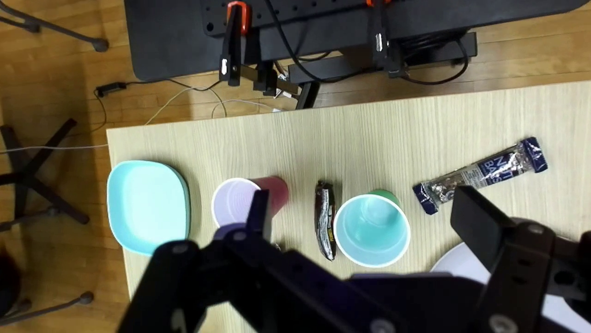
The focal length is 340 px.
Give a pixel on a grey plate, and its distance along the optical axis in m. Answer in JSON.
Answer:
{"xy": [463, 263], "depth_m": 0.488}

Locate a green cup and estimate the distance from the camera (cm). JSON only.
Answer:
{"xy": [372, 231], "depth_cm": 51.6}

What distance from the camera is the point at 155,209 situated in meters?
0.662

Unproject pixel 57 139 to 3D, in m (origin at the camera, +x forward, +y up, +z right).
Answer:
(1.701, 0.136, -1.202)

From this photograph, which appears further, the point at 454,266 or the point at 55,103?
the point at 55,103

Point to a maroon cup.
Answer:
(276, 192)

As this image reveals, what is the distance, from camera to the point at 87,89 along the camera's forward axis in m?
1.714

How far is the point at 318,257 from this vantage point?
1.864 ft

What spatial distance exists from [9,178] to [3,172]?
1.590ft

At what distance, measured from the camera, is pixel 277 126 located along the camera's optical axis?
566 millimetres

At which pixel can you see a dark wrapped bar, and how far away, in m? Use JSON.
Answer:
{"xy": [324, 219], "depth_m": 0.533}

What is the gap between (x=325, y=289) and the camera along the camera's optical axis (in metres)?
0.083

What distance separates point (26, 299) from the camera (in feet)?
6.821

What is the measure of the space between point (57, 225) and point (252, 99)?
142.2 centimetres

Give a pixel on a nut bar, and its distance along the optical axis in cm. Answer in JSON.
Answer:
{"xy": [492, 170], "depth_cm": 46.1}

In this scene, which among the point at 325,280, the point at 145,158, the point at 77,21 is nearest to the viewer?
the point at 325,280

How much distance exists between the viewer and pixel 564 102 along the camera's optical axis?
0.440 meters

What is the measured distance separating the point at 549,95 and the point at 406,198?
8.98 inches

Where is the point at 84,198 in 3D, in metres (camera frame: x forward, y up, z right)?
(1.817, -0.170, -1.144)

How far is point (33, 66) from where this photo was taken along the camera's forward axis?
1823mm

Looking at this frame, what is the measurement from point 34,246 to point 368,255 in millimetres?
2290

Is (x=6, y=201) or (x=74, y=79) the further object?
(x=6, y=201)
